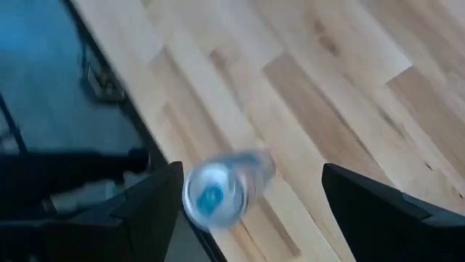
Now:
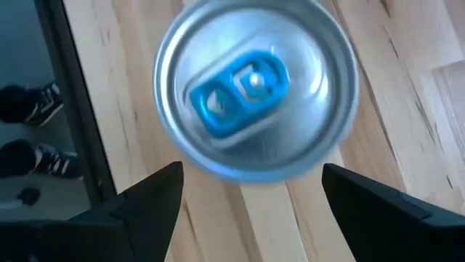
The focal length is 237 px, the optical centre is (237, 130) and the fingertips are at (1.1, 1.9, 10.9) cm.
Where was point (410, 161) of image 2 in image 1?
[388, 159]
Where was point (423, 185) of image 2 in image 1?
[405, 174]
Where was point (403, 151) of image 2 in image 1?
[379, 153]
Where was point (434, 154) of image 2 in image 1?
[407, 148]
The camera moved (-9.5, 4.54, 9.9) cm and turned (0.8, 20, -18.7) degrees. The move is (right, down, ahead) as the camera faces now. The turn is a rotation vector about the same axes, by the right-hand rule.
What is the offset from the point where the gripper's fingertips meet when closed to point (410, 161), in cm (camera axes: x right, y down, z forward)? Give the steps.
Match in image 1: (388, 159)
Lens distortion: small
With the camera's turn undone = (388, 159) rotated by (-0.8, -20, 18.7) degrees = (276, 187)
Disparity in x = 276 - 410 = -134 px
Pixels from centre = 276 - 237 = 39 px
Depth = (focal length * move right - pixels from centre * move ahead) / disparity = (237 * (-9.5) - 39 * 9.9) / (-134) = (-2251.5 - 386.1) / (-134) = -2637.6 / (-134) = 19.7 cm
Right of the camera ≈ 14.6 cm
Down from the camera ≈ 2.6 cm
From the fingertips = (right, down, depth) - fingertips = (14.6, 2.6, 19.7) - (1.1, 1.9, 10.9) = (13.5, 0.7, 8.8) cm
Between the fingers? no
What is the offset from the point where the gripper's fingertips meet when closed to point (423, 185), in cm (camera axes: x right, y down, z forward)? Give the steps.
Match in image 1: (405, 174)
Lens distortion: small
With the camera's turn undone = (405, 174) rotated by (-0.8, -20, 18.7) degrees = (285, 203)
Disparity in x = 285 - 423 = -138 px
Pixels from centre = 285 - 237 = 48 px
Depth = (focal length * move right - pixels from centre * move ahead) / disparity = (237 * (-9.5) - 48 * 9.9) / (-138) = (-2251.5 - 475.2) / (-138) = -2726.7 / (-138) = 19.8 cm
Right of the camera ≈ 15.8 cm
Down from the camera ≈ 4.7 cm
From the fingertips = (right, down, depth) - fingertips = (15.8, 4.7, 19.8) - (1.1, 1.9, 10.9) = (14.7, 2.8, 8.9) cm
Between the fingers? no
